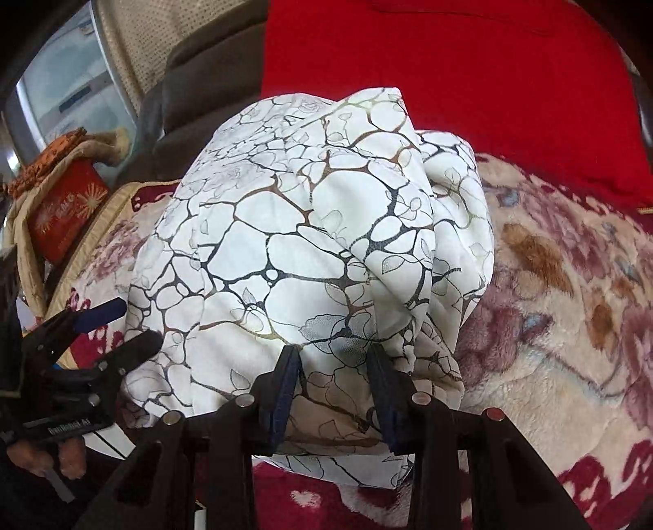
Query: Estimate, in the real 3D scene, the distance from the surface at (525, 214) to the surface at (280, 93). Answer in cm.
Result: 45.6 centimetres.
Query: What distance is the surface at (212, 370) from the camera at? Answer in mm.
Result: 105 millimetres.
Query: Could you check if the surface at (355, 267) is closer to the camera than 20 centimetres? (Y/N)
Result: Y.
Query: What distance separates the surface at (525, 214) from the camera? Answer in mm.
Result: 166 millimetres.
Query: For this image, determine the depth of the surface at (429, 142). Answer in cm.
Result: 16.7 centimetres.
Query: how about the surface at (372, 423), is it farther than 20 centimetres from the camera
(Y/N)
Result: N.
